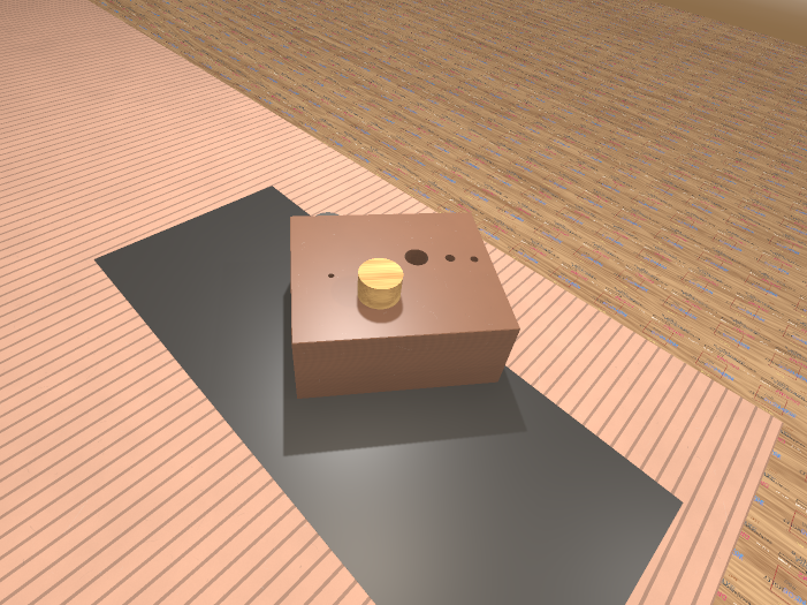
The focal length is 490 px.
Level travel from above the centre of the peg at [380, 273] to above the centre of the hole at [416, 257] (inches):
2.1 inches
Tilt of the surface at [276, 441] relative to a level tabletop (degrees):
0°
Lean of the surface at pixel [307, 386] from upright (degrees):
0°
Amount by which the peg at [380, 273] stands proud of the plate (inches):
0.8 inches
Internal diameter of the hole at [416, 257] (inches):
0.8 inches
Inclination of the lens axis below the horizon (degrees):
47°
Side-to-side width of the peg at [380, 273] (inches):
1.3 inches
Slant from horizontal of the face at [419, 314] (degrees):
0°
